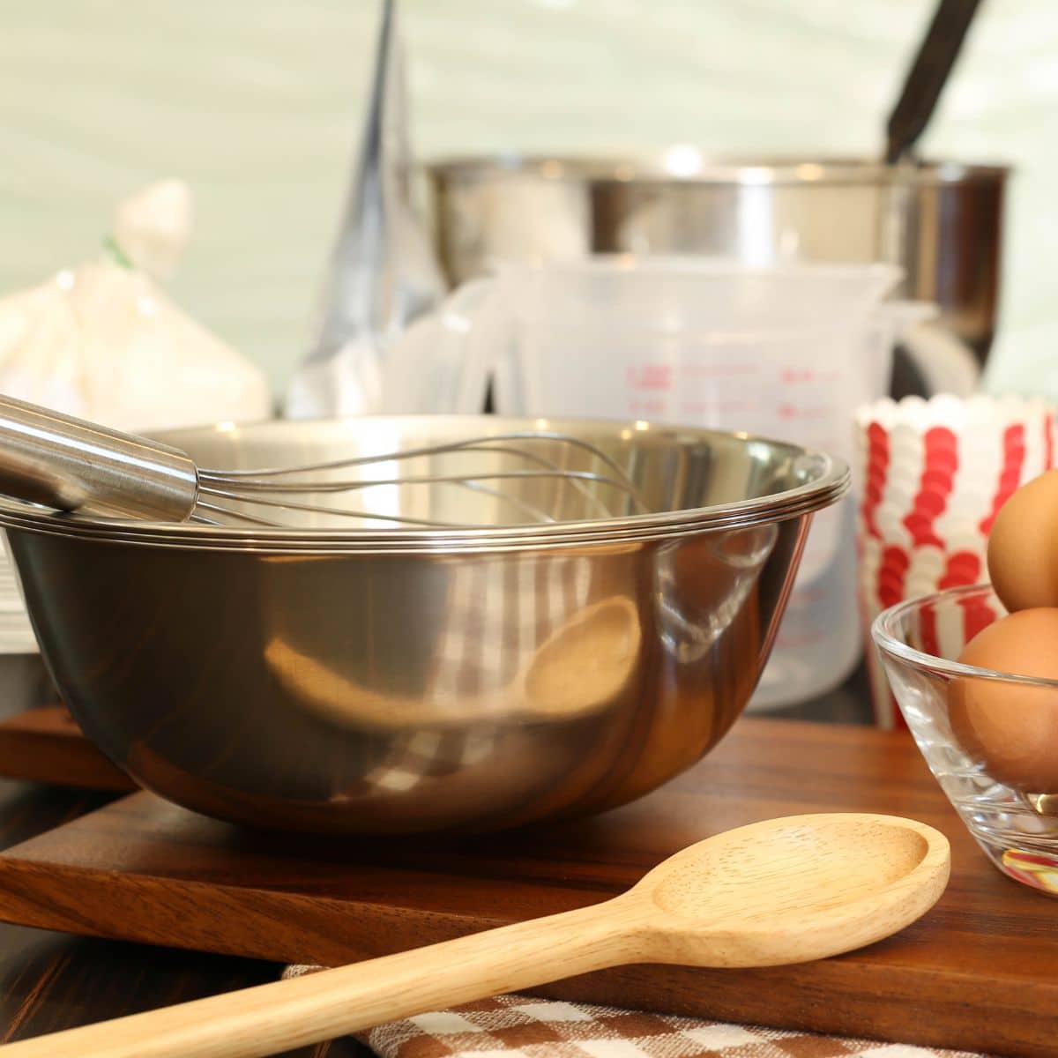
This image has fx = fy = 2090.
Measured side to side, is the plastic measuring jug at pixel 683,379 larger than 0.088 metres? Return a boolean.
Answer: True
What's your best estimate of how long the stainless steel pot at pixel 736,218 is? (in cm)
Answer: My estimate is 21.3 centimetres.
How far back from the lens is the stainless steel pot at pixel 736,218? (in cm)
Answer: About 76.4 centimetres from the camera.
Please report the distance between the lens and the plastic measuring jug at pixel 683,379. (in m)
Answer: About 0.682 metres from the camera.
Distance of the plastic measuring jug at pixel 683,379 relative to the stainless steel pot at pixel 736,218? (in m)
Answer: My estimate is 0.108 metres.
